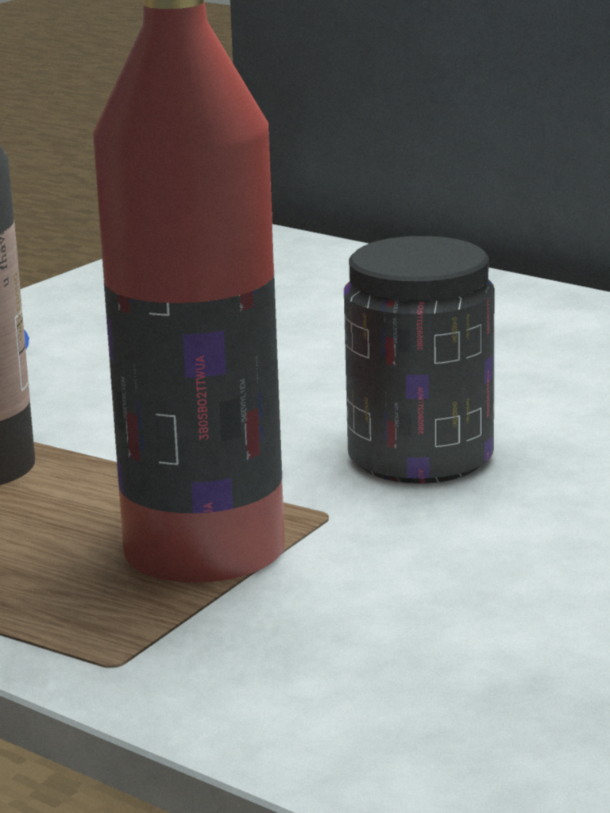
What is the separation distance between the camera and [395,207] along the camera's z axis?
5.310 ft

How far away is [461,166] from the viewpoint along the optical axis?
1565mm

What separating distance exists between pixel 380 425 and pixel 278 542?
0.378 ft

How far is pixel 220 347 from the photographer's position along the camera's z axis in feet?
3.308

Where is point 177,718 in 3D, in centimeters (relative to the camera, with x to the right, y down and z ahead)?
(-5.9, 14.5, 92.9)

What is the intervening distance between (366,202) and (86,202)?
3118mm

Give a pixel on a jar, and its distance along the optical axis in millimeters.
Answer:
[419,359], 1131 millimeters

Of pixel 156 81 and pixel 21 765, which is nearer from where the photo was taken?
pixel 156 81

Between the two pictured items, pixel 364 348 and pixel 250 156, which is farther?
pixel 364 348

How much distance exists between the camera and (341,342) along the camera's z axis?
139.0cm

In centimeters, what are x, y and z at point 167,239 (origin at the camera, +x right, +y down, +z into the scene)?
(-6.7, -8.2, 98.4)

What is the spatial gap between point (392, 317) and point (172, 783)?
0.333 metres

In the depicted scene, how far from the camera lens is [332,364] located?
1.351m

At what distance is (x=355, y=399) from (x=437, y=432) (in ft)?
0.173

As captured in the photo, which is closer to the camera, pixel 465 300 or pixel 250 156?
pixel 250 156

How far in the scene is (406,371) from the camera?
1.135 m

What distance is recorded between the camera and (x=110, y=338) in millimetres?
1033

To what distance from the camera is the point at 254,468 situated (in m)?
1.043
